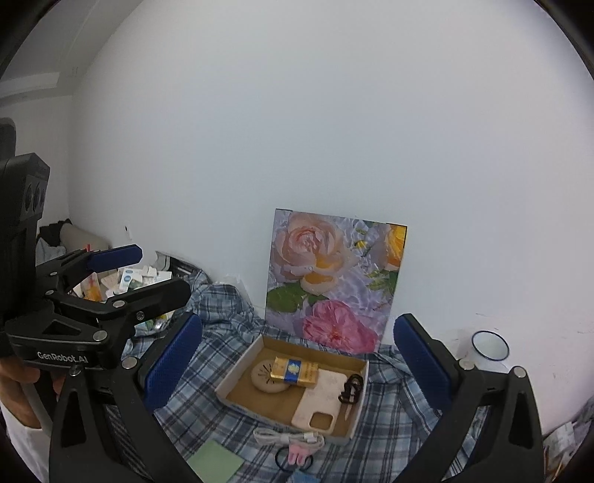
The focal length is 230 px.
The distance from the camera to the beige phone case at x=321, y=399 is 33.4 cm.
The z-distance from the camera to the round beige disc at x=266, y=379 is 36.9 cm.
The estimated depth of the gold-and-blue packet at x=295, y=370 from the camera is 37.5 cm.
